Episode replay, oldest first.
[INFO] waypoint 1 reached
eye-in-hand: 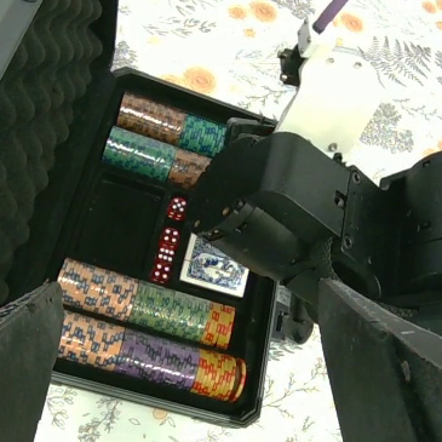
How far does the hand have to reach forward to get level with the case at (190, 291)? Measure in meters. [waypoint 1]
about 0.169 metres
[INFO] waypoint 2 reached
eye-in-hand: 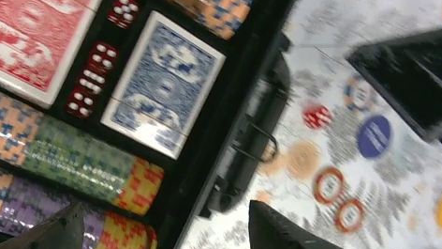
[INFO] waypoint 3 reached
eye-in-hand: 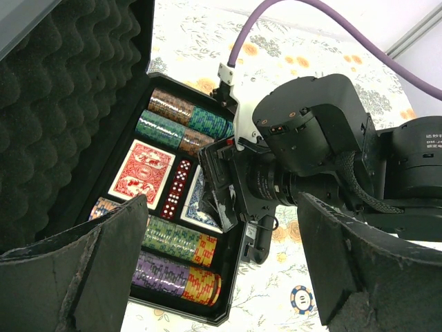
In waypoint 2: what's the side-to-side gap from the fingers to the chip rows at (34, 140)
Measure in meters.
left by 0.082 metres
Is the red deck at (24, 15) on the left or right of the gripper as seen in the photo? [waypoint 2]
left
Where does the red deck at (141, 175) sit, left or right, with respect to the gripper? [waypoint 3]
left
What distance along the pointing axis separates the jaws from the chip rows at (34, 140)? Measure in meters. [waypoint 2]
about 0.079 metres
